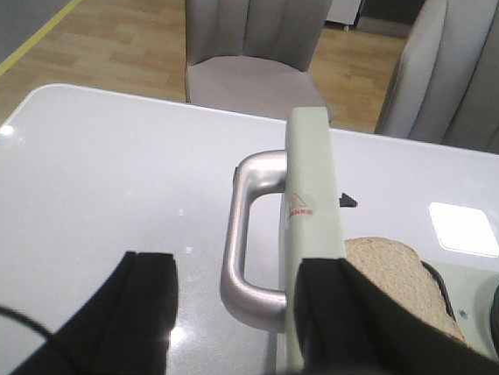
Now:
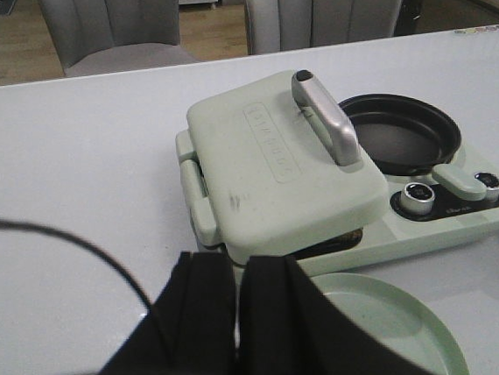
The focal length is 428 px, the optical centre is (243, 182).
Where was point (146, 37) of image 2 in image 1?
[276, 55]
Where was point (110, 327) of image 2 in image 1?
out of view
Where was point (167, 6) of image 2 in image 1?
[309, 32]
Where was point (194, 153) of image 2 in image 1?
hidden
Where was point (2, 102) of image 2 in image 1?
[123, 115]
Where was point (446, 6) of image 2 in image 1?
out of view
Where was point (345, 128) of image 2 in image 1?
out of view
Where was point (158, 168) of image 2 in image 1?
[263, 264]
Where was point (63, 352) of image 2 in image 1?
out of view
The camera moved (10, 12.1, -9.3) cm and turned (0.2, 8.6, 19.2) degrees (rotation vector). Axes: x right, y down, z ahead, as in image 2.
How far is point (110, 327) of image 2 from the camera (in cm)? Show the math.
In image 1: out of view, so can't triangulate
Depth by eye ≈ 42.6 cm
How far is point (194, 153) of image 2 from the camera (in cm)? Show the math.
In image 1: hidden, so can't triangulate
Depth by eye ≈ 50.3 cm
